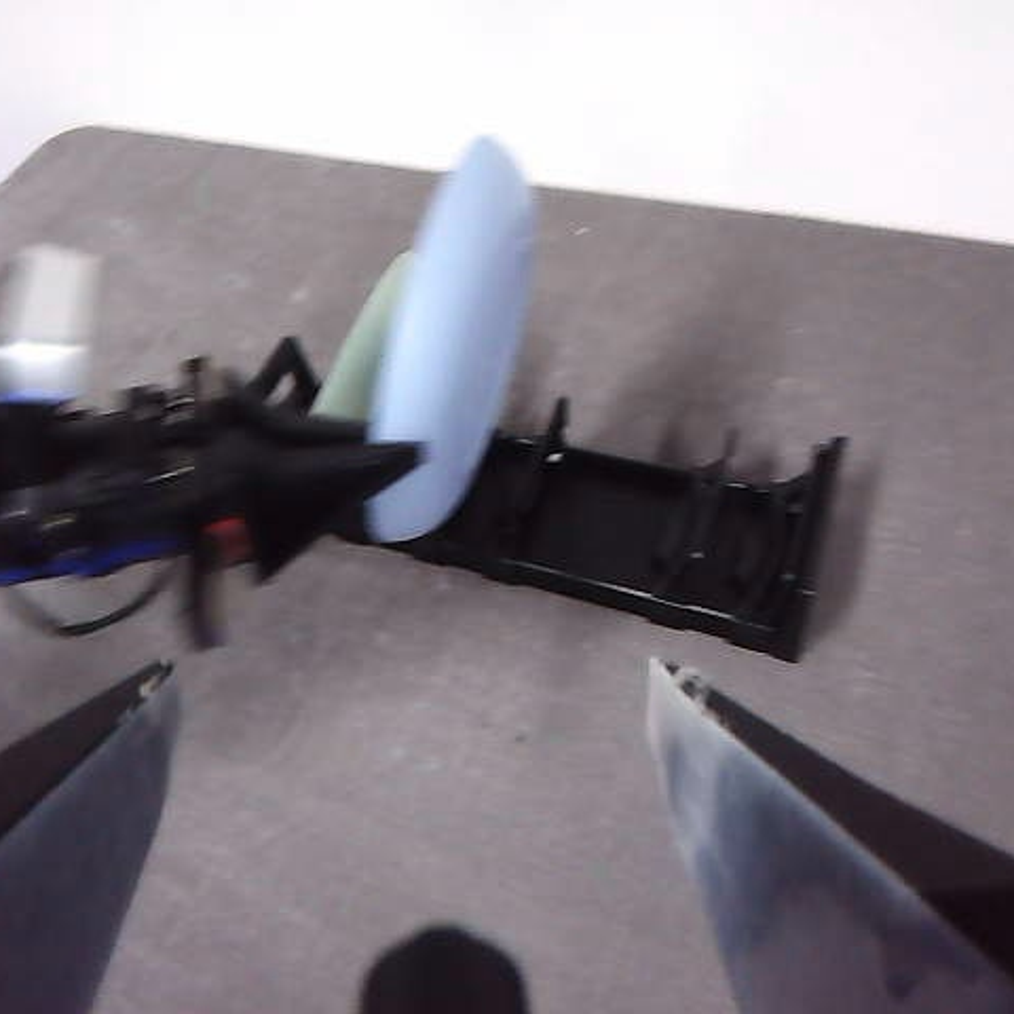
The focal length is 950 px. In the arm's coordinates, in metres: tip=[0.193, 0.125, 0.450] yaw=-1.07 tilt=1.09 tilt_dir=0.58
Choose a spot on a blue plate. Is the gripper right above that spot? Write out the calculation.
Blue plate: pixel (455, 341)
Spot straight below the gripper: below the picture
Error right in the picture ≈ -0.013 m
Error up in the picture ≈ 0.275 m
Picture right, in the arm's axes = (cos(yaw), sin(yaw)) = (cos(-1.07), sin(-1.07)) = (0.480, -0.877)
Picture up, in the arm's axes = (-sin(yaw), cos(yaw)) = (0.877, 0.480)
Move = error right * picture right + error up * picture up = -0.013 * (0.480, -0.877) + 0.275 * (0.877, 0.480) = (0.235, 0.143) m
Target = tip + move = (0.193, 0.125) + (0.235, 0.143) = (0.428, 0.268) m
Distance to move = sqrt(0.235^2 + 0.143^2) = 0.275 m
Lined up (within 0.02 m)? 0.275 >= 0.02, so no
